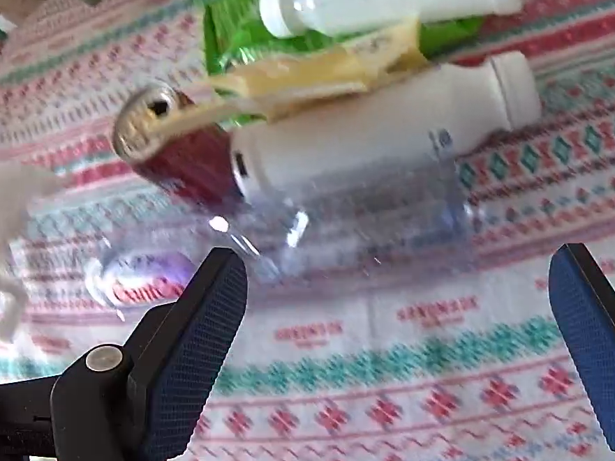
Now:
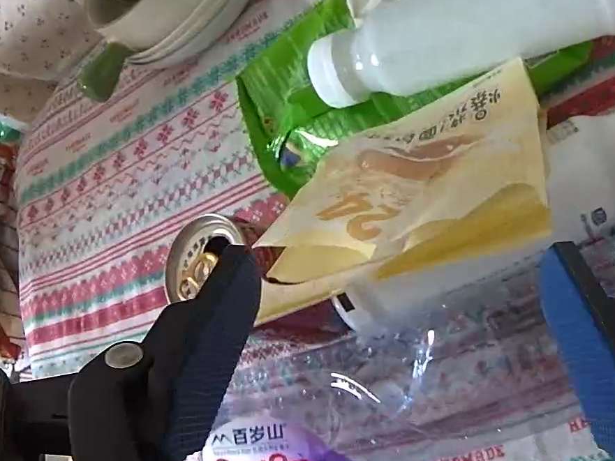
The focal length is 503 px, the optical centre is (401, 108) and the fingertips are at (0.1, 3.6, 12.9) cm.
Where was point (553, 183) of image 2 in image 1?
[412, 105]
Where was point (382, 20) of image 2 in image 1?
out of view
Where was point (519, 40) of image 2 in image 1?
[420, 5]
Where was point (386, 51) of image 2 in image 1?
out of view
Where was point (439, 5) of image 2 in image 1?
out of view
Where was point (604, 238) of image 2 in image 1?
[450, 163]
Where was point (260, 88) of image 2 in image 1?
[222, 15]
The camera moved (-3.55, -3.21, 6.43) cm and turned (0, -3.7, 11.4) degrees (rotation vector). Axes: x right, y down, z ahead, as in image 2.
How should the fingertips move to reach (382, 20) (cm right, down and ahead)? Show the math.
Same point in image 1: out of view, so can't triangulate
Depth by eye ≈ 23.0 cm
Right of the camera = (x - centre x) * depth / focal length = (382 - 401) * 23.0 / 503 = -0.9 cm
Down from the camera = (y - centre y) * depth / focal length = (20 - 108) * 23.0 / 503 = -4.0 cm
From the fingertips = (right, down, depth) - fingertips = (-0.9, -4.0, 23.0) - (0.1, 3.6, 12.9) = (-1.0, -7.6, 10.1) cm
Between the fingers? no
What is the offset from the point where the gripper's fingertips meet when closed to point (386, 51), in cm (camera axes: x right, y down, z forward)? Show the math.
Same point in image 1: out of view, so can't triangulate
Depth by eye ≈ 23.0 cm
Right of the camera = (x - centre x) * depth / focal length = (386 - 401) * 23.0 / 503 = -0.7 cm
Down from the camera = (y - centre y) * depth / focal length = (51 - 108) * 23.0 / 503 = -2.6 cm
From the fingertips = (right, down, depth) - fingertips = (-0.7, -2.6, 23.0) - (0.1, 3.6, 12.9) = (-0.8, -6.2, 10.1) cm
Between the fingers? no
